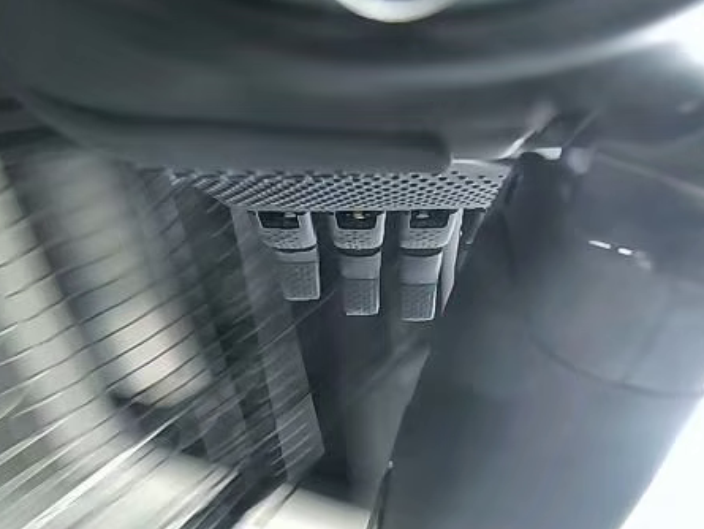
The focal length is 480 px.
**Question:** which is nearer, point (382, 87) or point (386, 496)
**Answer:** Point (382, 87)

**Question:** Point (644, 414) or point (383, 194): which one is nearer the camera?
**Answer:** Point (644, 414)

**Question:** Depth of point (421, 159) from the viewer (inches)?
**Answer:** 2.7 in

